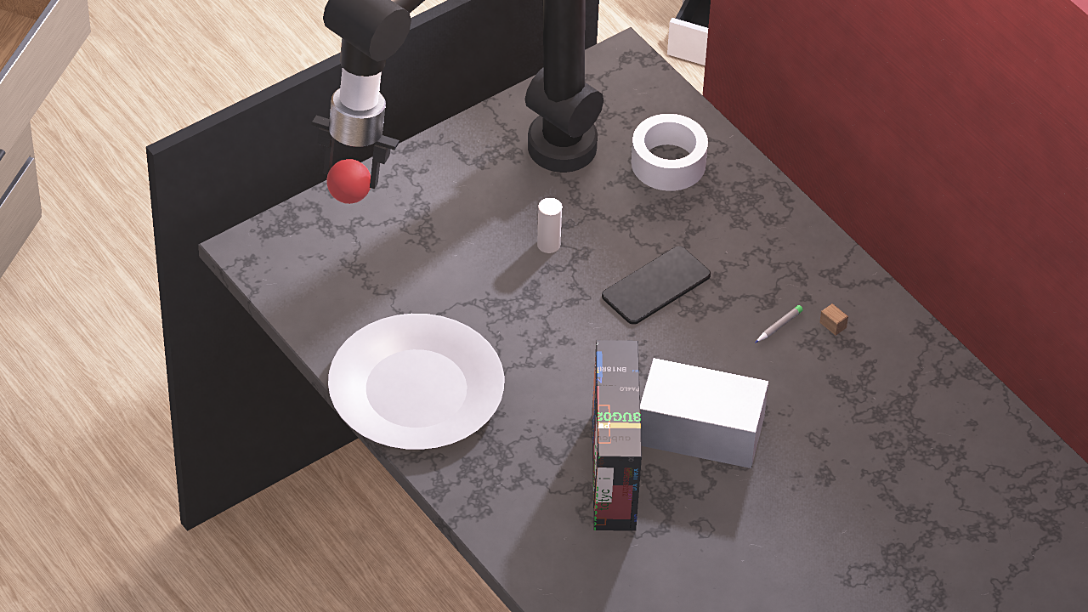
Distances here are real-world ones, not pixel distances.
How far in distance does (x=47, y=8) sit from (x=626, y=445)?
1.406 m

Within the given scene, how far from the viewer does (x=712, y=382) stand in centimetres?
453.8

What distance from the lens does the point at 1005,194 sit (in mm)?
4750

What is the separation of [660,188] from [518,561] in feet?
2.308

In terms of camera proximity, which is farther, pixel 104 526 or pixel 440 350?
pixel 104 526

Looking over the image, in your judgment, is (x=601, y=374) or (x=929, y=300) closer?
(x=601, y=374)

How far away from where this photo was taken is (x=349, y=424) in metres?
4.548

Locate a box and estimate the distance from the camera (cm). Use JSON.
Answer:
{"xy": [616, 435], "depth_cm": 437.0}

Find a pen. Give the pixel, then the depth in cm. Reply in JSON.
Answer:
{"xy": [780, 323], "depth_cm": 470.1}

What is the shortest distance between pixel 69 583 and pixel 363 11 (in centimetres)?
142.8

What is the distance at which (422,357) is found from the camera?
465.1 cm

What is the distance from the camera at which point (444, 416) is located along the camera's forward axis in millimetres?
4583

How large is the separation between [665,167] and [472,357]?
43.3 cm

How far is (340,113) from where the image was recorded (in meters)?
4.396

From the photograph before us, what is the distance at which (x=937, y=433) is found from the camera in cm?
459.1

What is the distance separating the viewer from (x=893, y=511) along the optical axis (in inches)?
177.24

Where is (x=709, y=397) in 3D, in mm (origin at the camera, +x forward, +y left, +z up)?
(4521, -223, -123)

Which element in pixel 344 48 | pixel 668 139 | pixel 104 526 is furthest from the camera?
pixel 104 526

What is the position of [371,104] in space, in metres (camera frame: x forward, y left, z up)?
(4.398, 0.227, 0.264)
